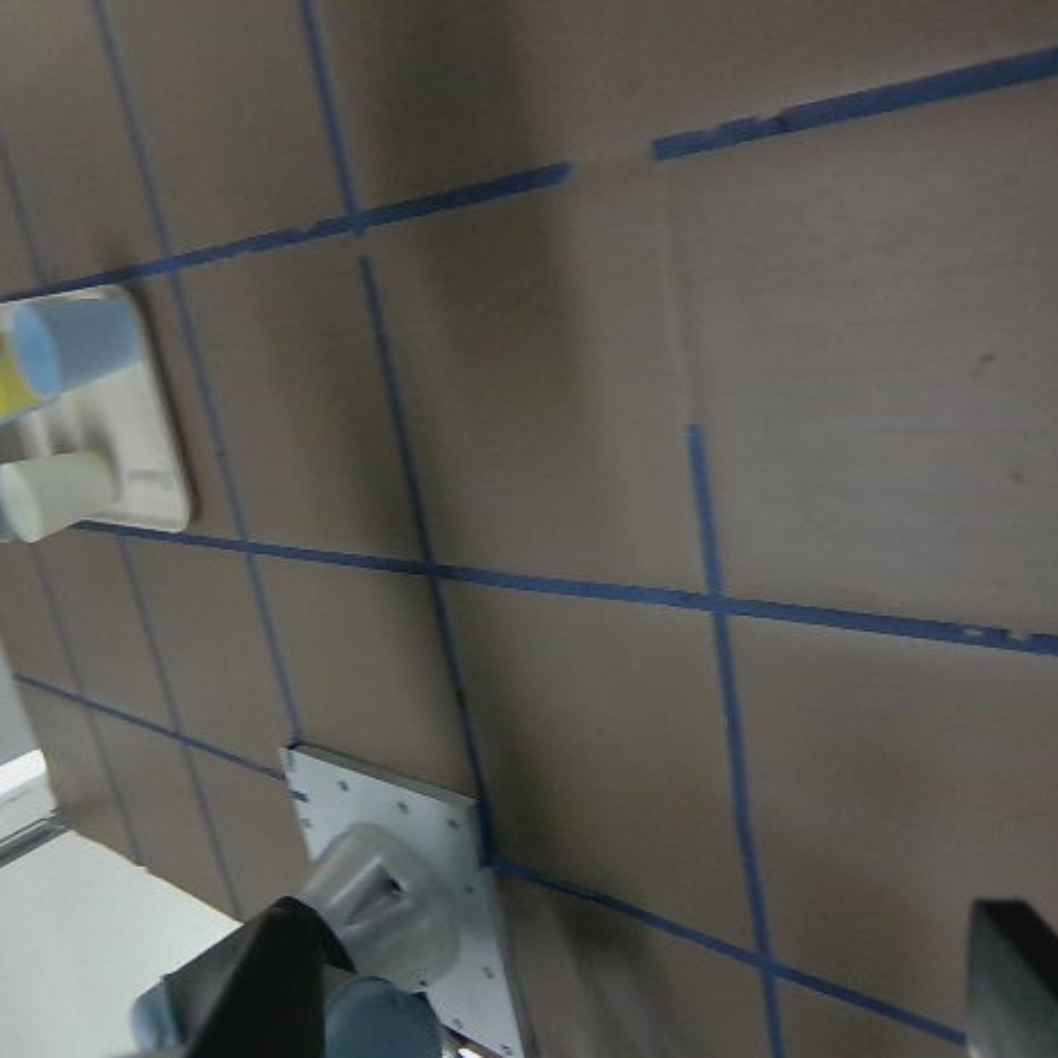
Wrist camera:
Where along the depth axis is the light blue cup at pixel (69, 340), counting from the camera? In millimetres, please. That's 839 mm.
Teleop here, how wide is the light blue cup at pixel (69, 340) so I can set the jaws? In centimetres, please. Approximately 6.7 cm.
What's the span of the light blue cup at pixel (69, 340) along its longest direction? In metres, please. I'd guess 0.099 m.
